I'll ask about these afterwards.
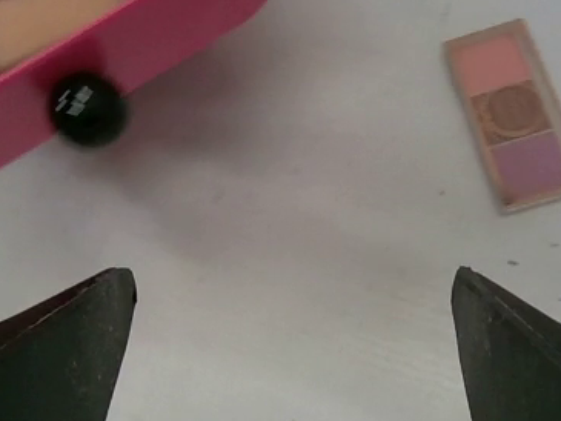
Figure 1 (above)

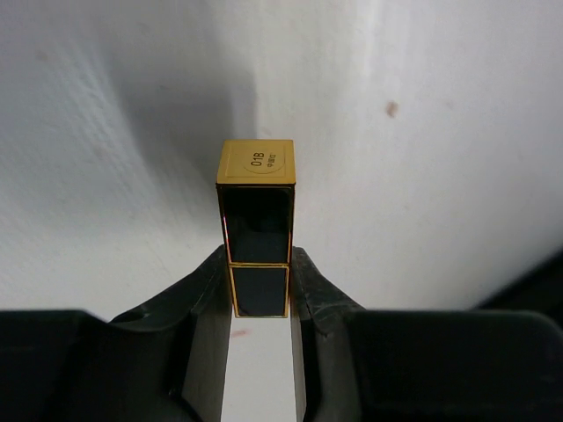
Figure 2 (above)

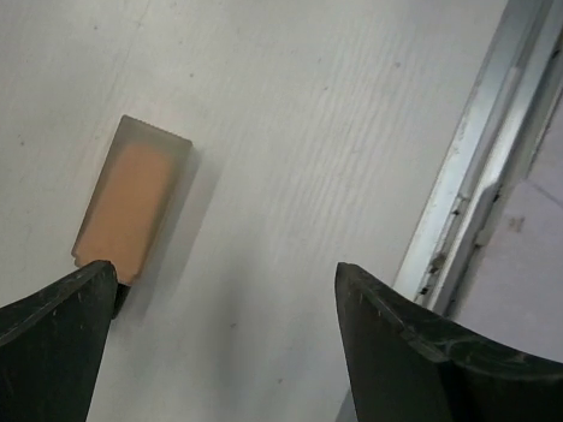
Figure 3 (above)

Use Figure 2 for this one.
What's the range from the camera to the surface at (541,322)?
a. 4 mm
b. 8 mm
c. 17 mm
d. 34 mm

d

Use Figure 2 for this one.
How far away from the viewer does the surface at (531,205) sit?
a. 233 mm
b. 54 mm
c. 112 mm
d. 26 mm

a

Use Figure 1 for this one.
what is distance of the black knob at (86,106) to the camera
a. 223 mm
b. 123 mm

a

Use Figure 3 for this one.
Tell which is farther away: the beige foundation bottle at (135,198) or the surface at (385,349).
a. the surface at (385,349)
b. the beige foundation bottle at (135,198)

b

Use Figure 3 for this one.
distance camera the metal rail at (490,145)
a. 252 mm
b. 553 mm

a

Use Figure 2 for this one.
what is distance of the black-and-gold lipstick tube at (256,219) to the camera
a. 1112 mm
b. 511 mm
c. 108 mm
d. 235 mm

c

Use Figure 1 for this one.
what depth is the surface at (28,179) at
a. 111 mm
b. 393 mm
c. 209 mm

b

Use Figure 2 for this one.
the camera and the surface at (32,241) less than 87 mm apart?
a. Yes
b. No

b

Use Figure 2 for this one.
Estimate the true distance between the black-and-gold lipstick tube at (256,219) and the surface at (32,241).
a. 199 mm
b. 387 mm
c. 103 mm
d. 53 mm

c

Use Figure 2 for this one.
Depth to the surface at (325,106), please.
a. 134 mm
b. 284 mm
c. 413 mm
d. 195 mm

a

